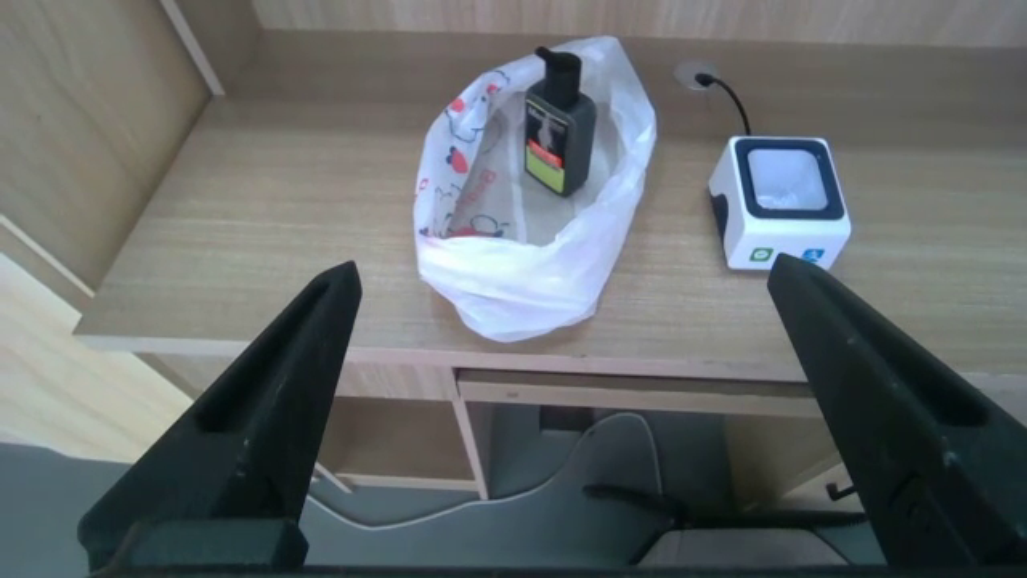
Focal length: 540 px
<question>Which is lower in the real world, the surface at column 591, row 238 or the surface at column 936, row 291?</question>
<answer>It's the surface at column 936, row 291.</answer>
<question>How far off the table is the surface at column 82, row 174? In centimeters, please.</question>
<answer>Its height is 5.1 centimetres.</answer>
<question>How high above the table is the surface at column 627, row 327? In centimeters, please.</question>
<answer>It's 0.0 centimetres up.</answer>
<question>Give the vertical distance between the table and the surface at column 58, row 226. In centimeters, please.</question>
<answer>It's 3.9 centimetres up.</answer>
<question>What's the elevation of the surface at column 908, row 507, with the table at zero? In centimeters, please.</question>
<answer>Its height is 31.2 centimetres.</answer>
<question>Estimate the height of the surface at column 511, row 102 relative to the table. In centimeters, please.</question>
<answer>Its height is 2.8 centimetres.</answer>
